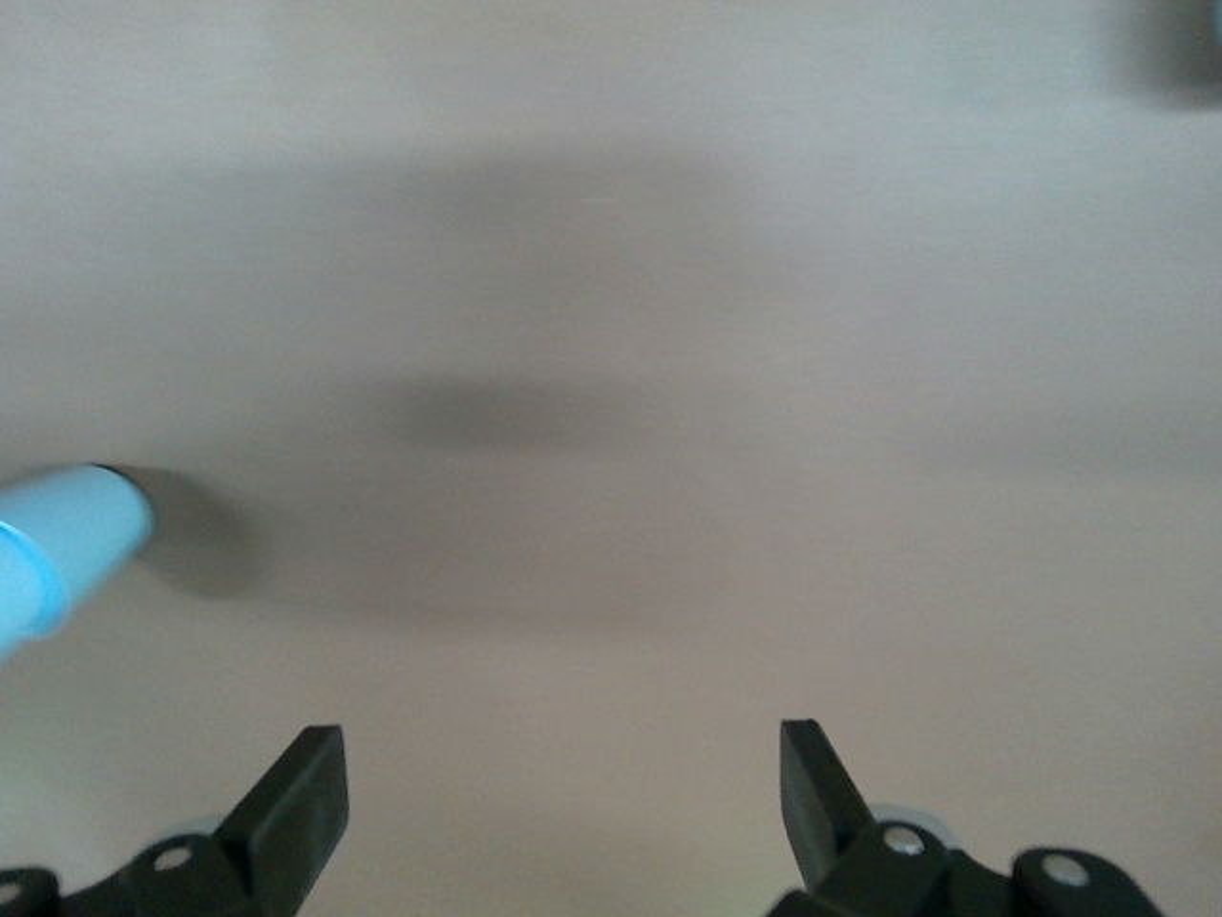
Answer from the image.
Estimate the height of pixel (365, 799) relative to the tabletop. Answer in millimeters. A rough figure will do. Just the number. 0
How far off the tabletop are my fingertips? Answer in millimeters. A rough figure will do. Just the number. 248
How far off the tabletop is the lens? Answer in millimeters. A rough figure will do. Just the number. 373
